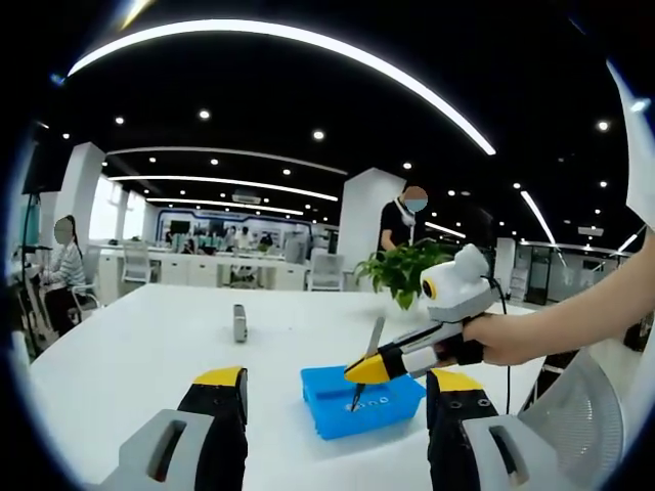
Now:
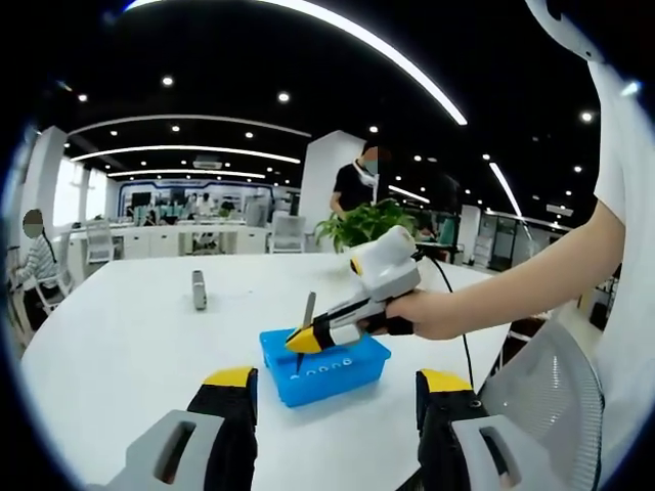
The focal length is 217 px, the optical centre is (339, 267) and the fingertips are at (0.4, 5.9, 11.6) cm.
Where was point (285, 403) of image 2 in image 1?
[320, 435]
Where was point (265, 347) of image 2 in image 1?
[306, 382]
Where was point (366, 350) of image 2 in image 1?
[403, 389]
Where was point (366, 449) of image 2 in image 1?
[395, 482]
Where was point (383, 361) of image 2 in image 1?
[418, 400]
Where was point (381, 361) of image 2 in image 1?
[416, 400]
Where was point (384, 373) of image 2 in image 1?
[418, 413]
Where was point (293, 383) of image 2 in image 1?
[330, 417]
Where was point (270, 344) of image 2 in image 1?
[311, 379]
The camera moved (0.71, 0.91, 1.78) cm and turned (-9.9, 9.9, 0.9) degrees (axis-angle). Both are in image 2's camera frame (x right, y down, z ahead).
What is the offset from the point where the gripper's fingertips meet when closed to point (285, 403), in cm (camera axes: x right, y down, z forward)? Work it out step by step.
Same point in image 1: (320, 435)
Lens distortion: too large to triangulate
Estimated depth ≈ 22.6 cm
Right of the camera ≈ -6.8 cm
Down from the camera ≈ 17.0 cm
Offset = (right, down, depth) - fingertips = (-6.8, 17.0, 22.6) - (0.4, 5.9, 11.6) = (-7.2, 11.1, 11.0) cm
Between the fingers? no
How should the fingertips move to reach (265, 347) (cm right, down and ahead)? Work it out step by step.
Same point in image 1: (306, 382)
Lens distortion: too large to triangulate
Estimated depth ≈ 26.9 cm
Right of the camera ≈ -10.1 cm
Down from the camera ≈ 10.9 cm
Offset = (right, down, depth) - fingertips = (-10.1, 10.9, 26.9) - (0.4, 5.9, 11.6) = (-10.5, 5.0, 15.3) cm
Between the fingers? no
